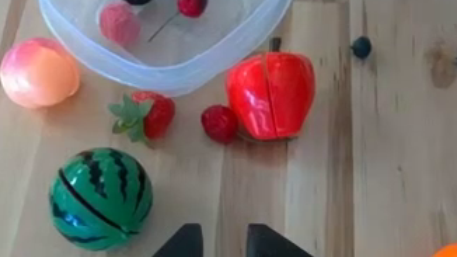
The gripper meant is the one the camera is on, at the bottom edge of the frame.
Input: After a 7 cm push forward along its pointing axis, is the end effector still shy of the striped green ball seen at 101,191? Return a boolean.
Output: true
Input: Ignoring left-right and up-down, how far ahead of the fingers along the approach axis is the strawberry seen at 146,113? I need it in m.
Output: 0.202 m
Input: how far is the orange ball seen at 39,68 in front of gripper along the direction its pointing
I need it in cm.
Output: 21.7 cm
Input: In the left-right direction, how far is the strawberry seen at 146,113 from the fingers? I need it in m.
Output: 0.041 m to the left
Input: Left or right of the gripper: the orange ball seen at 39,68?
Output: left
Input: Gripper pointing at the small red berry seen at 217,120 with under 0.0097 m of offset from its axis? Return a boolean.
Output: false
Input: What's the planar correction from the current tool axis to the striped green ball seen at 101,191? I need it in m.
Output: 0.060 m to the left, then 0.042 m down
